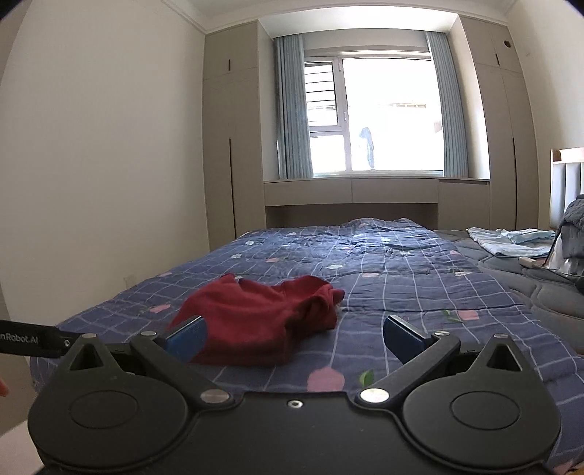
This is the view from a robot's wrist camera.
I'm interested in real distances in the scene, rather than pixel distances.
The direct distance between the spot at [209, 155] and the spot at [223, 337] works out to 219.1 centimetres.
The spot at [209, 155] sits 220.3 centimetres from the camera.
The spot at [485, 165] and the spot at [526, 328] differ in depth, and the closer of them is the spot at [526, 328].
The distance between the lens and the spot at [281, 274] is 76.1 centimetres.
